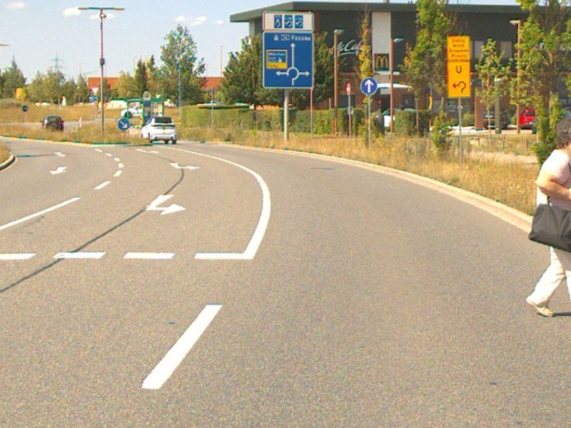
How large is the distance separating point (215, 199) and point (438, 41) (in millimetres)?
13087

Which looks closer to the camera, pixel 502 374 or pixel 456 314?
pixel 502 374

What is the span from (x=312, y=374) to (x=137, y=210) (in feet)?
41.5

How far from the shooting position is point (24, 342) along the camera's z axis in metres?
8.54

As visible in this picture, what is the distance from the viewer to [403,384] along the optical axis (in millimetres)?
7200

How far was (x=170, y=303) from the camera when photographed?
10133 millimetres

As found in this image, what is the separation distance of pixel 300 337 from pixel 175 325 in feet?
3.26

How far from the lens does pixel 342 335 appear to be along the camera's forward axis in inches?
350

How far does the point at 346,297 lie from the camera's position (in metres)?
10.6

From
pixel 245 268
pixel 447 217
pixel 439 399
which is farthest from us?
pixel 447 217

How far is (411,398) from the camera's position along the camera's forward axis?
22.4 ft

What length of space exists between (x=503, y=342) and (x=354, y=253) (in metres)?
5.29

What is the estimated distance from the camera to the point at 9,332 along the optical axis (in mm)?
8966

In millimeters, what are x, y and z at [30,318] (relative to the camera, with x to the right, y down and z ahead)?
(-1893, 729, 9471)

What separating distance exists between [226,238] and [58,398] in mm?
8549

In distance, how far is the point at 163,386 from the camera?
7209 millimetres

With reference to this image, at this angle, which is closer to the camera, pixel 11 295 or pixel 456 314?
pixel 456 314

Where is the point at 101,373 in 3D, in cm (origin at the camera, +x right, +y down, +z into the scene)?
(-109, 89, 756)

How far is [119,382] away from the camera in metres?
7.34

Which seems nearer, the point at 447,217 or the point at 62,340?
the point at 62,340

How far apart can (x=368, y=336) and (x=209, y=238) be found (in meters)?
6.64

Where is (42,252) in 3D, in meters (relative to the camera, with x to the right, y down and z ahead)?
(-2.67, 0.39, 13.95)

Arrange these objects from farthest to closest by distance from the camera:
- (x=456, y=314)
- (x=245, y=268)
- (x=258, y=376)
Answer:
(x=245, y=268) > (x=456, y=314) > (x=258, y=376)
